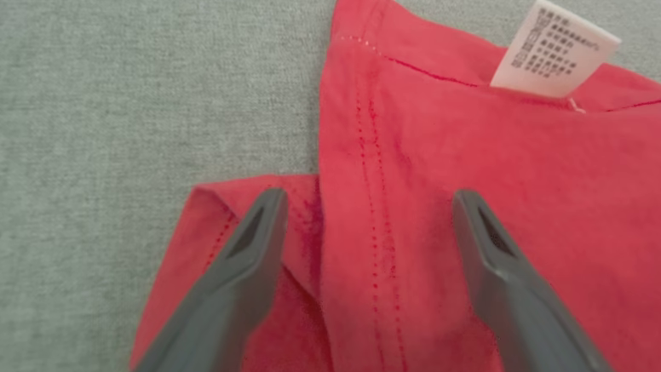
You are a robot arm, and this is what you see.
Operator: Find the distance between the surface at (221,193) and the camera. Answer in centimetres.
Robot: It's 11.3 cm away.
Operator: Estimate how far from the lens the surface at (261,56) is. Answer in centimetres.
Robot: I'd estimate 14.7 cm.
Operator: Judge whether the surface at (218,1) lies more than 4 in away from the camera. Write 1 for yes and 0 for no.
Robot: 1
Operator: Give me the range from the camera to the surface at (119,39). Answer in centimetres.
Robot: It's roughly 13.8 cm from the lens.
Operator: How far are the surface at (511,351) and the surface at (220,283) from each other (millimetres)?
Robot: approx 54 mm
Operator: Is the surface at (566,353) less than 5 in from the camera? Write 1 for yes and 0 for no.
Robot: 1
